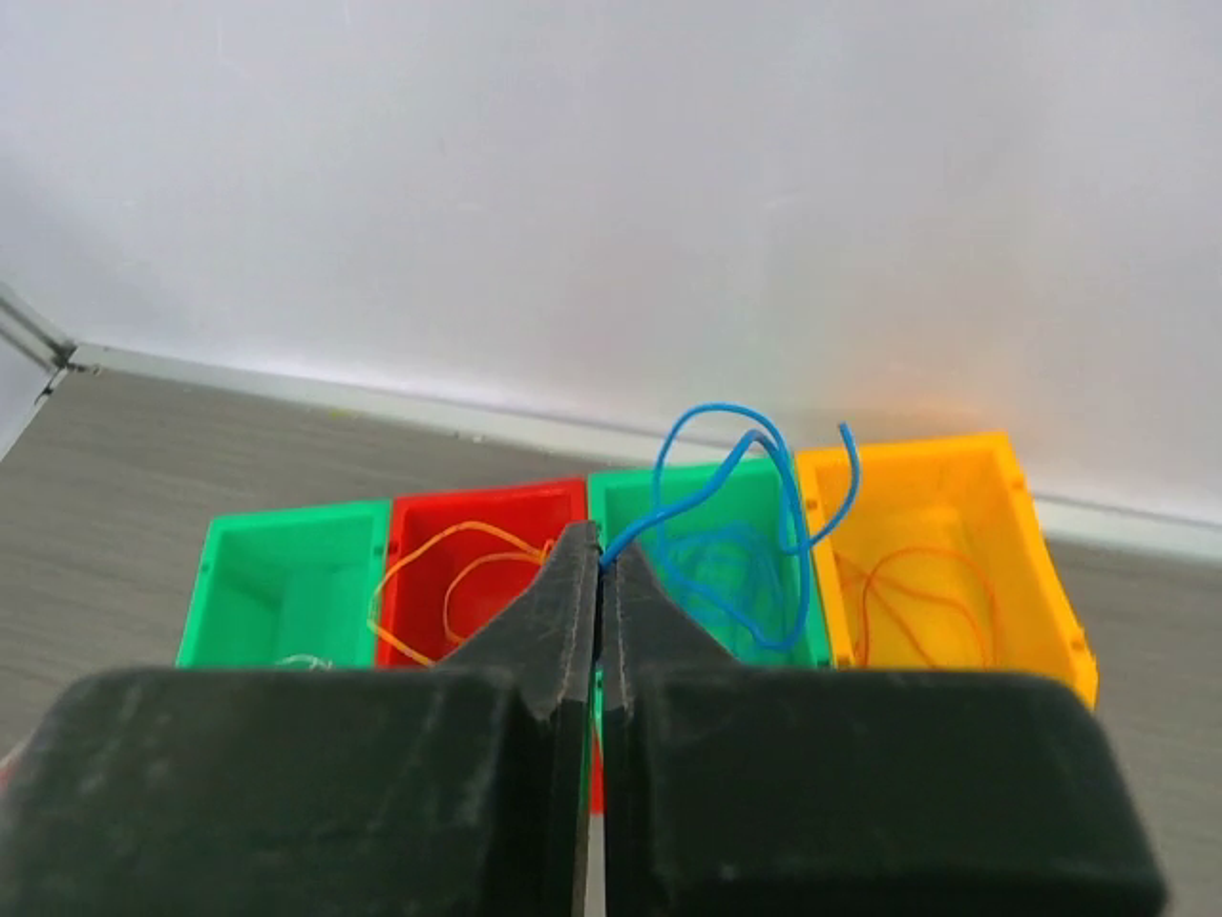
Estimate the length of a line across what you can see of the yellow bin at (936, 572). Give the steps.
Real size ≈ 11.8 cm
Edges: (821, 592), (1053, 568)
Size in the image = √((1053 - 821)² + (592 - 568)²) = 233 px
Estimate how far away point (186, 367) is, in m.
0.652
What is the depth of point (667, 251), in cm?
39.3
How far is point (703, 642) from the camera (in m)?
0.090
